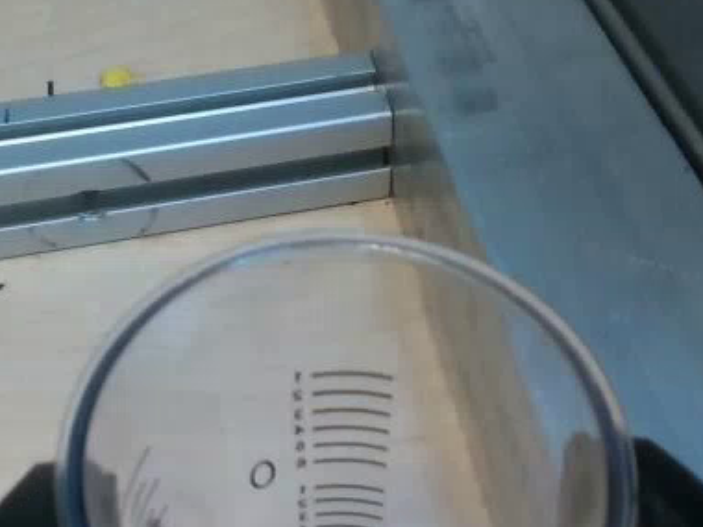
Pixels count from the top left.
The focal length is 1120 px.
point (74, 200) depth value: 29.1 centimeters
nearer to lens (point (443, 76) / point (702, 322)): point (702, 322)
point (282, 10) camera range: 38.2 centimeters
point (563, 222) depth (from camera): 23.3 centimeters
depth of point (263, 180): 30.1 centimeters
